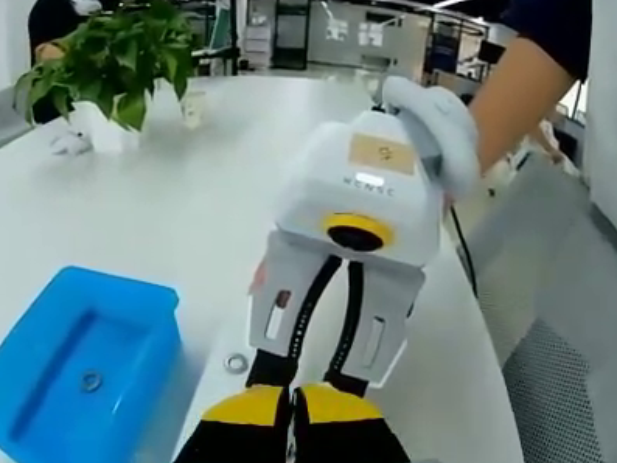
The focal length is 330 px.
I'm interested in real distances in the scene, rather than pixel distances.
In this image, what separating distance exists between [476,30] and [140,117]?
6.910m

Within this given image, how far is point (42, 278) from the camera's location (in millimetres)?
284

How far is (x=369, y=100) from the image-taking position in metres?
1.228

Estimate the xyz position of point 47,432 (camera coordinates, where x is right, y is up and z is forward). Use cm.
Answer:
(-19.2, -14.9, 15.1)

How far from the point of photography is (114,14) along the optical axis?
0.479 meters

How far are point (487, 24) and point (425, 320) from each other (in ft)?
23.250

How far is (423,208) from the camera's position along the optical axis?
11.7cm

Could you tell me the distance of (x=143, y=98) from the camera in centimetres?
51.5

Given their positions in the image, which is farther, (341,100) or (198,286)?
(341,100)

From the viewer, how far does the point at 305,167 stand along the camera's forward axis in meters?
0.121

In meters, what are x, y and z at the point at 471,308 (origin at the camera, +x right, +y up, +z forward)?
(0.174, -0.080, 0.313)

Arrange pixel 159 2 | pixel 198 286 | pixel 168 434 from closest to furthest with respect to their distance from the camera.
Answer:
pixel 168 434, pixel 198 286, pixel 159 2

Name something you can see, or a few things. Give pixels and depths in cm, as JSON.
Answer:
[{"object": "leafy potted plant", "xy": [117, 58], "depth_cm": 42.8}]

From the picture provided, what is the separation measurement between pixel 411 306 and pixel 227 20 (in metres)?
1.899

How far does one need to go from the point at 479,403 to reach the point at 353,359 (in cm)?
15.7

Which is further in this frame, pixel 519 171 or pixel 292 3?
pixel 292 3

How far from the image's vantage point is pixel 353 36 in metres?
5.549

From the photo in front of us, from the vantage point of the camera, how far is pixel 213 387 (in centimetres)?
22.1
